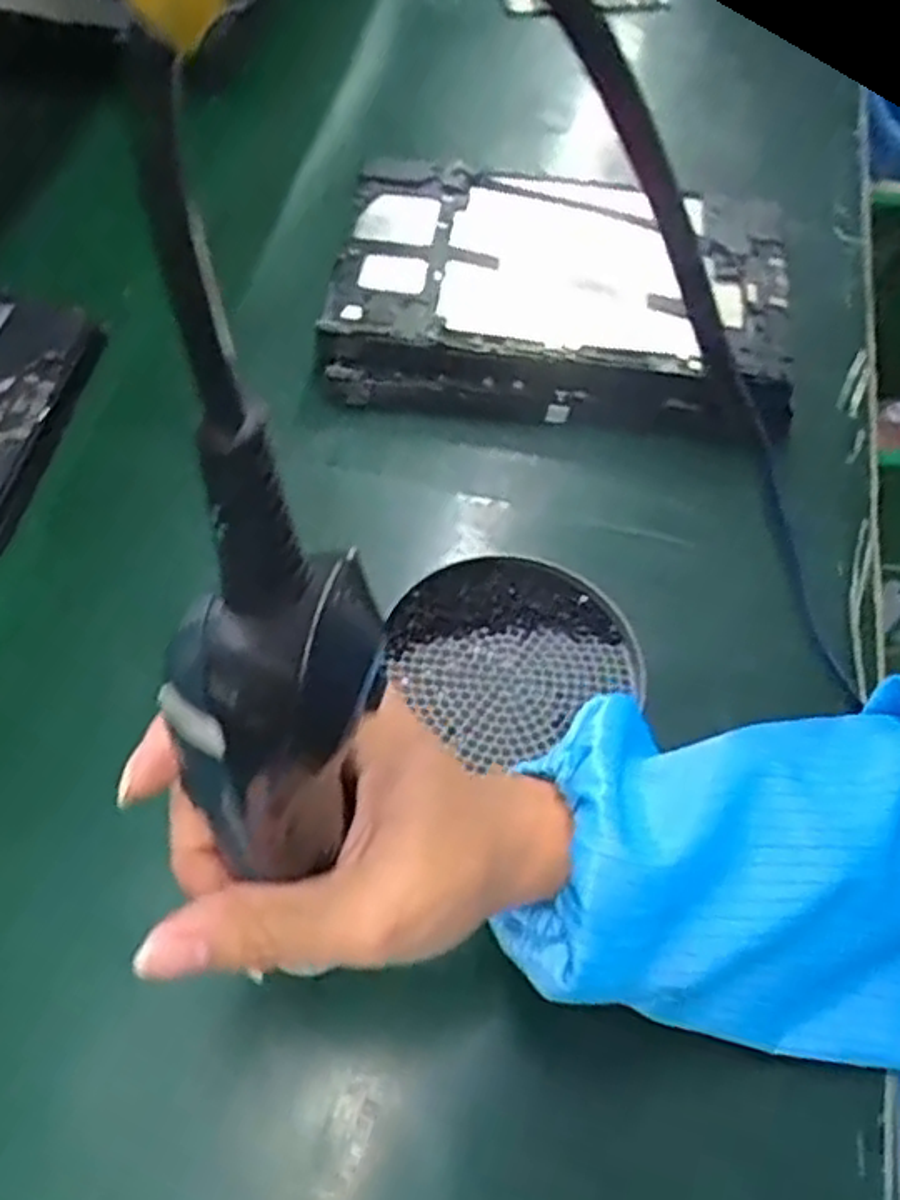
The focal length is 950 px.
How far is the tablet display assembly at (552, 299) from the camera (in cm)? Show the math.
Edges: (328, 283), (787, 324)
Physical span ≈ 24.4 cm
Span in pixels = √((787 − 328)² + (324 − 283)²) = 461 px
Depth = focal length × physical span ÷ span in pixels = 950 × 24.4 ÷ 461 = 50.3 cm
